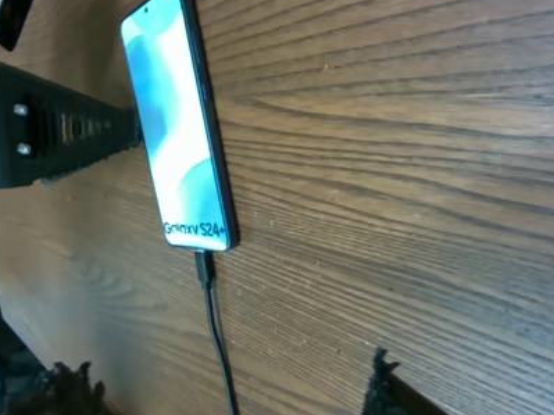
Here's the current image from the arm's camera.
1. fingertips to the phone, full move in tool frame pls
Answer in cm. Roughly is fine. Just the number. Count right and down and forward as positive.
(-4, -7, 22)
